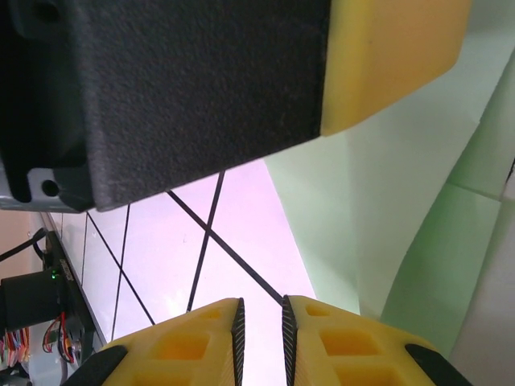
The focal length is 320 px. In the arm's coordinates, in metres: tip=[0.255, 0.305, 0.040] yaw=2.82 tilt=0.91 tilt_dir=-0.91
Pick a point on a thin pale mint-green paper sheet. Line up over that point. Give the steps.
Thin pale mint-green paper sheet: at (431, 293)
Going straight down, the gripper lands at: (326, 290)
Offset right in the image ≈ 0.036 m
Offset up in the image ≈ 0.007 m
Image right, in the arm's axes = (cos(yaw), sin(yaw)) = (cos(2.82), sin(2.82)) = (-0.949, 0.316)
Image up, in the arm's axes = (-sin(yaw), cos(yaw)) = (-0.316, -0.949)
Move = offset right · image right + offset up · image up = 0.036 · (-0.949, 0.316) + 0.007 · (-0.316, -0.949) = (-0.036, 0.005) m
Target = tip + move = (0.255, 0.305) + (-0.036, 0.005) = (0.219, 0.310) m
Distance to move = √((-0.036)² + 0.005²) = 0.036 m
Lined up already (within 0.02 m)? 0.036 ≥ 0.02, so no
